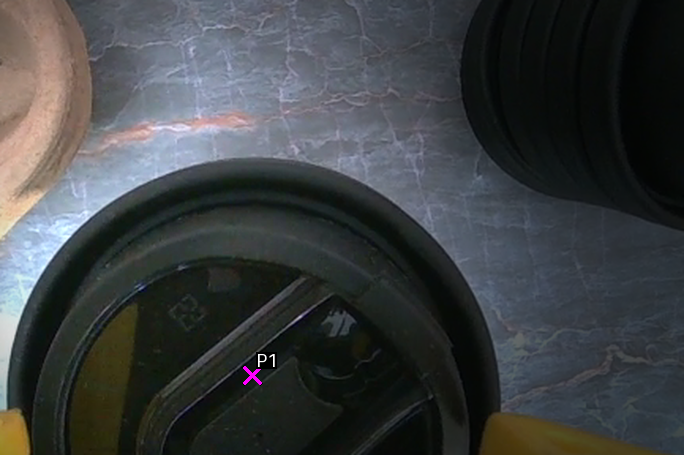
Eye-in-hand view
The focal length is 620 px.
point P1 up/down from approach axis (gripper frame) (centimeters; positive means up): 0.6
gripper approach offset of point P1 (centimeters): 0.9
